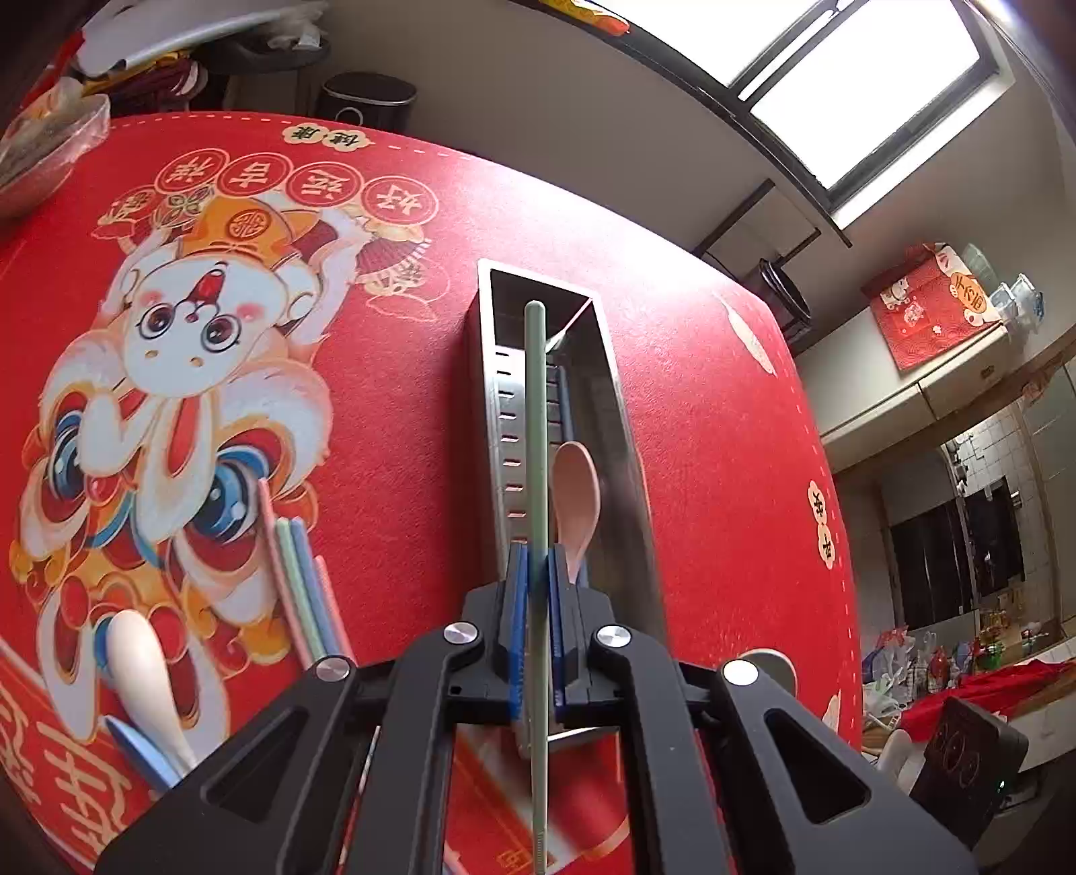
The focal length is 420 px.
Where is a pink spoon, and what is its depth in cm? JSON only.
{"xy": [575, 499], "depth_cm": 23.1}
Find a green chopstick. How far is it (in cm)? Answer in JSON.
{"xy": [536, 431], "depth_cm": 12.1}
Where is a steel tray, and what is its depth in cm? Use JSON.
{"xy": [495, 418], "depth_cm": 20.8}
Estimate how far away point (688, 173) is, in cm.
102.2
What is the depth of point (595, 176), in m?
1.047
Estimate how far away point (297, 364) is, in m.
0.208
